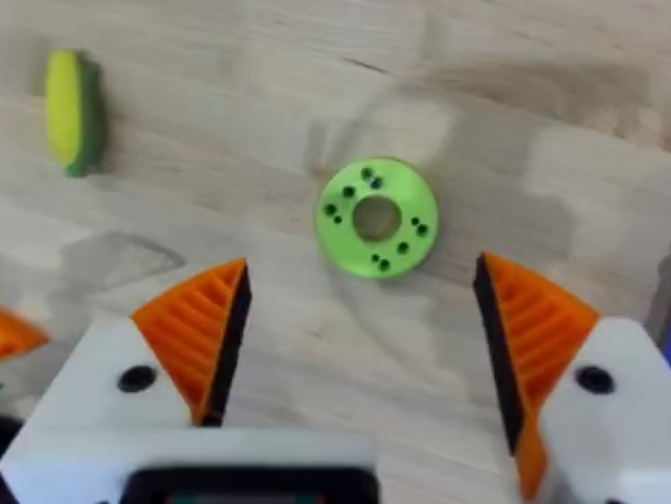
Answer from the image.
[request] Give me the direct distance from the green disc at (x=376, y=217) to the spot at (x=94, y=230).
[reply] Around 0.233 meters.
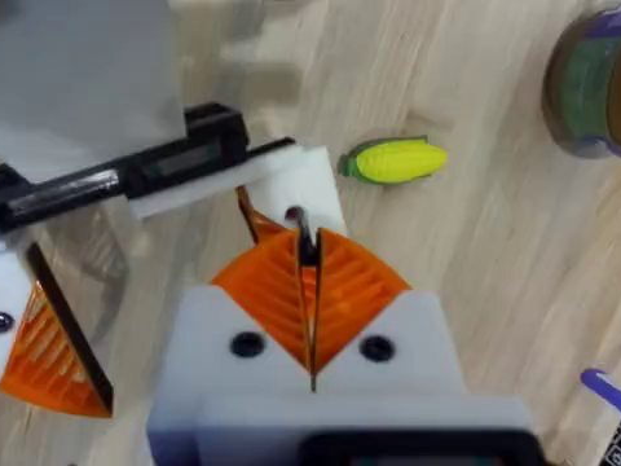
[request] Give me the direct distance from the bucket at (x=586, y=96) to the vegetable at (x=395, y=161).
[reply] Around 0.165 meters.
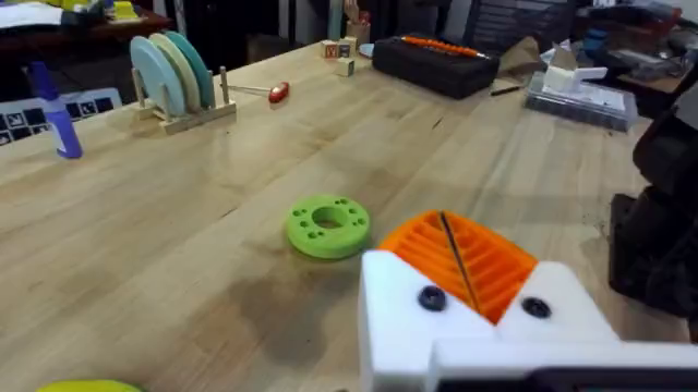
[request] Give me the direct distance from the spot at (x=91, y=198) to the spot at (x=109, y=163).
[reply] Around 0.072 meters.
